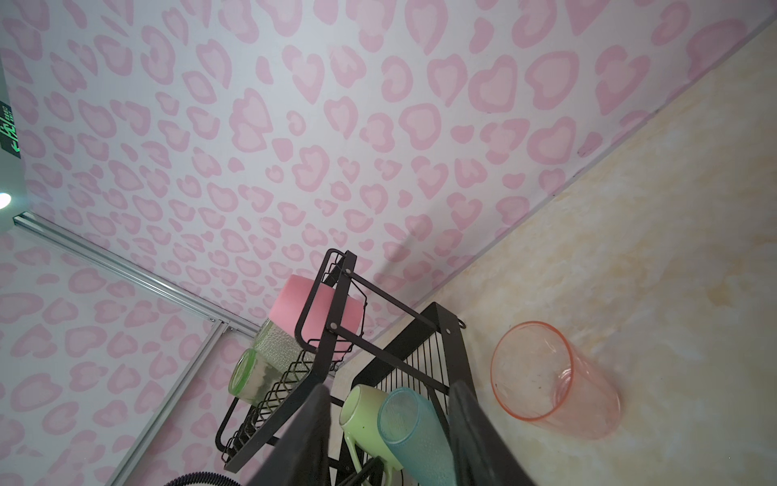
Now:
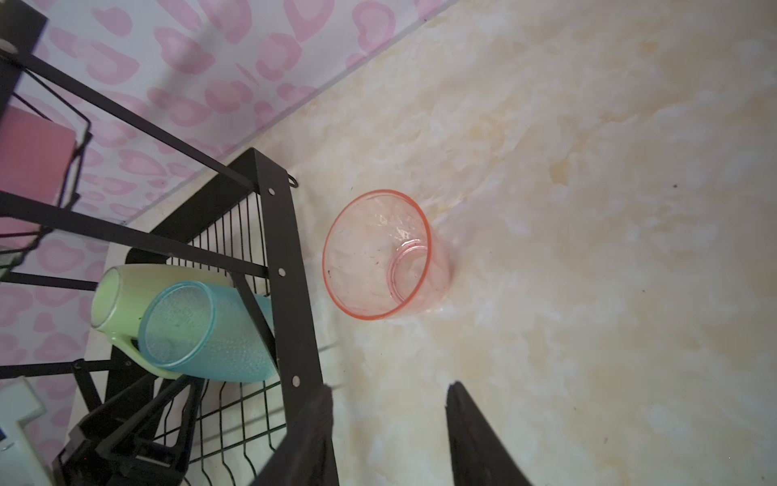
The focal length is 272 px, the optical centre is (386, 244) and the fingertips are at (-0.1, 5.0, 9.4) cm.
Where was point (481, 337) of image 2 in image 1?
[676, 474]
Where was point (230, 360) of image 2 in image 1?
[427, 454]
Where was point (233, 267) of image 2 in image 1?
[429, 382]
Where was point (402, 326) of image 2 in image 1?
[577, 457]
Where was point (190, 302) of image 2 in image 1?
[405, 403]
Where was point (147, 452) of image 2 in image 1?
out of view
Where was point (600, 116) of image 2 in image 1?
[750, 240]
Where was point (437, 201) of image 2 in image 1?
[591, 332]
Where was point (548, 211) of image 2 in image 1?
[718, 334]
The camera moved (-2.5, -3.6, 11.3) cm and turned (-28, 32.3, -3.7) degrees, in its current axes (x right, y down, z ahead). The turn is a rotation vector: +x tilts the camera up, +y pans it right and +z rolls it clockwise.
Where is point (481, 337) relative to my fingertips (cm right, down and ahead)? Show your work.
Match in image 1: (676, 474)
Lens distortion: small, but non-square pixels can throw off triangulation
Depth by eye: about 22.0 cm
Right of the camera: about 7.7 cm
Down from the camera: about 7.0 cm
From the fingertips = (right, down, depth) - fingertips = (7.7, 7.0, 22.0) - (-0.1, 5.0, 9.4) = (7.8, 2.0, 12.6) cm
Between the fingers? no
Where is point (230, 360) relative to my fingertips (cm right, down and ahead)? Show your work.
Match in image 1: (427, 454)
Lens distortion: small, but non-square pixels can throw off triangulation
Depth by eye: about 21.1 cm
Right of the camera: about -12.2 cm
Down from the camera: about 8.4 cm
From the fingertips = (right, down, depth) - fingertips = (-12.2, 8.4, 21.1) - (-0.1, 5.0, 9.4) = (-12.1, 3.4, 11.7) cm
Between the fingers? no
